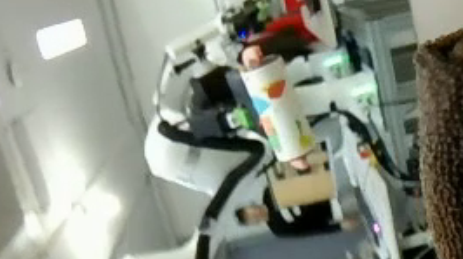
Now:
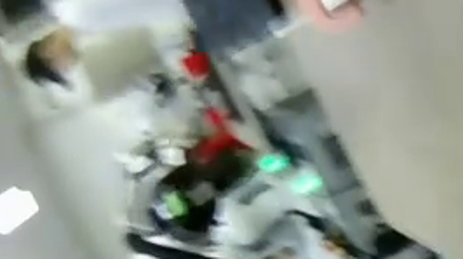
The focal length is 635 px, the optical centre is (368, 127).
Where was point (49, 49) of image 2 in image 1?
out of view
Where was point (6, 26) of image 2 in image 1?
out of view
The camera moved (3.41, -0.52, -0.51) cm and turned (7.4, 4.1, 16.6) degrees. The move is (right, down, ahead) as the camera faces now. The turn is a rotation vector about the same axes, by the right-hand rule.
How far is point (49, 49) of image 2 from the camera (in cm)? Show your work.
Same point in image 1: out of view, so can't triangulate
Depth by eye ≈ 228.2 cm
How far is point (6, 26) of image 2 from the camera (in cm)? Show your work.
Same point in image 1: out of view, so can't triangulate
Depth by eye ≈ 546.3 cm
